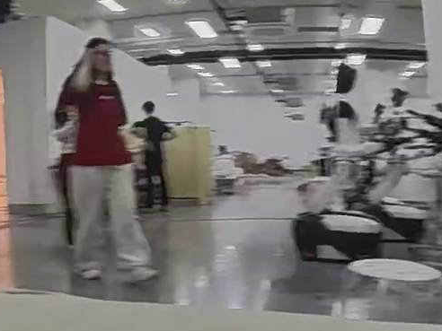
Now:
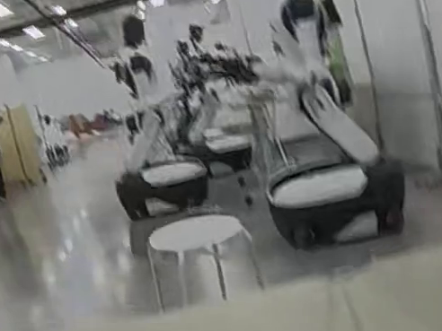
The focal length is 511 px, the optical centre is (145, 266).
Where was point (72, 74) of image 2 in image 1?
[253, 112]
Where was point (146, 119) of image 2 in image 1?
[337, 166]
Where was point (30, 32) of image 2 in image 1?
[226, 62]
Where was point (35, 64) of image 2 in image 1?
[220, 94]
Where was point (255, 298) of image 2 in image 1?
out of view
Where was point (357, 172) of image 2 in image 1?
out of view
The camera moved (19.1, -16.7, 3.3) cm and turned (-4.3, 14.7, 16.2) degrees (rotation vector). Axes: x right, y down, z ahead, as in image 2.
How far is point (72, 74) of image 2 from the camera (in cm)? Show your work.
Same point in image 1: (253, 112)
Lens distortion: too large to triangulate
Estimated depth: about 757.1 cm
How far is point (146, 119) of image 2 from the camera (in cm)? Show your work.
Same point in image 1: (337, 166)
Lens distortion: too large to triangulate
Estimated depth: about 383.3 cm
